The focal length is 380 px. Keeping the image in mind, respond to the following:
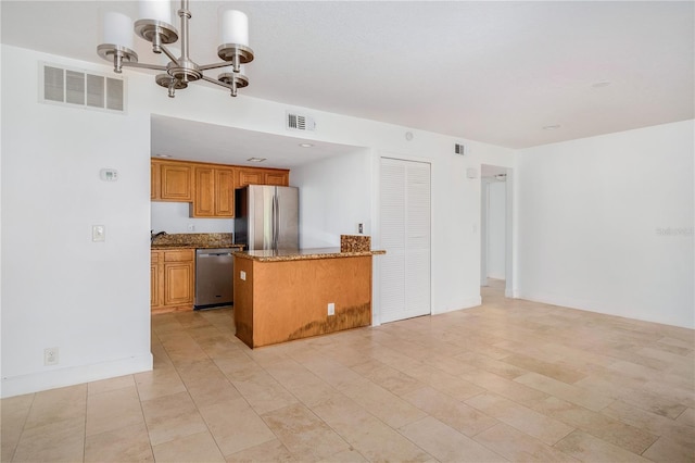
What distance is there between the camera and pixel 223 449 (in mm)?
2061

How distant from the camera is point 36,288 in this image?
275 centimetres

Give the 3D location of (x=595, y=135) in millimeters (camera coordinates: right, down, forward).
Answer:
(3365, -1303, 5156)

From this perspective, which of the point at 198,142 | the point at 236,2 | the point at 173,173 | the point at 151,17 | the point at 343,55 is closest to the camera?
the point at 151,17

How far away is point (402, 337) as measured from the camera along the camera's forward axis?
162 inches

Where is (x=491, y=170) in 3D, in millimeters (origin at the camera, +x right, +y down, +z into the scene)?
(2381, -1015, 6293)

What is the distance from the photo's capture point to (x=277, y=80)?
325 cm

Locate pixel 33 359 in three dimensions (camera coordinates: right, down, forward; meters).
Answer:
(-2.27, 0.92, 2.75)

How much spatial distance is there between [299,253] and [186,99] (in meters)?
1.79

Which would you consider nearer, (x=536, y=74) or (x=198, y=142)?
(x=536, y=74)

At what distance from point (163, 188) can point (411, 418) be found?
15.3 feet

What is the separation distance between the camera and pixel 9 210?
2.66 metres

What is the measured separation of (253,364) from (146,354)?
0.88m

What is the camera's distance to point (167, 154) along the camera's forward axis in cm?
505

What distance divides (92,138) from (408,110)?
9.55 ft

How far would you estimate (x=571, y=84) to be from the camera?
3.27 metres

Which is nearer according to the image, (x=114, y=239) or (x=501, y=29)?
(x=501, y=29)

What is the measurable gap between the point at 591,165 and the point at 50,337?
6.34m

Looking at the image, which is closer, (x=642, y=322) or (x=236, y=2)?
(x=236, y=2)

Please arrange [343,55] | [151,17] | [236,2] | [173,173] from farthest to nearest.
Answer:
[173,173] > [343,55] > [236,2] > [151,17]

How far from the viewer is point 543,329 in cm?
440

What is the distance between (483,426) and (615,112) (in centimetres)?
369

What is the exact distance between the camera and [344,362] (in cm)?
336
